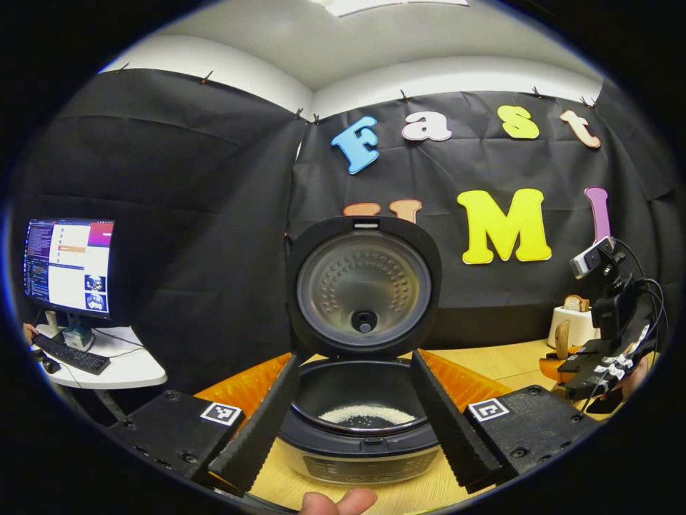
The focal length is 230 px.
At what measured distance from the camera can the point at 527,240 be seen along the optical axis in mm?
552

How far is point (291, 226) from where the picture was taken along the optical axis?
995mm

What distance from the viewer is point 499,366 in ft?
1.420

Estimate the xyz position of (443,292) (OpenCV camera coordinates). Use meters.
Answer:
(0.331, 0.133, 0.689)

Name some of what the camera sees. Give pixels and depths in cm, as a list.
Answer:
- rice cooker (361, 400): 28.9 cm

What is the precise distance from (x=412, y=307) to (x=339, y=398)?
7.82 inches

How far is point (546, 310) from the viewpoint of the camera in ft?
1.669

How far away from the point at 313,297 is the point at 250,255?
2.114 feet

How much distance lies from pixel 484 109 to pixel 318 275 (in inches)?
40.18

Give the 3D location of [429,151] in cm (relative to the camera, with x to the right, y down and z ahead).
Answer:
(33.8, -47.8, 76.2)

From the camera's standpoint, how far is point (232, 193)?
797mm

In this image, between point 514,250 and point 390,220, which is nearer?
point 390,220

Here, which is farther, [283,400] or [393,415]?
[393,415]

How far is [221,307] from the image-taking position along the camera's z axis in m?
0.758

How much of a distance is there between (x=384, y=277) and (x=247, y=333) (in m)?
0.757

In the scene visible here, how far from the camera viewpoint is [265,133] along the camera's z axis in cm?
86.9

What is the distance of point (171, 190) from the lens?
583mm

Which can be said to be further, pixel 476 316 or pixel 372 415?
pixel 476 316
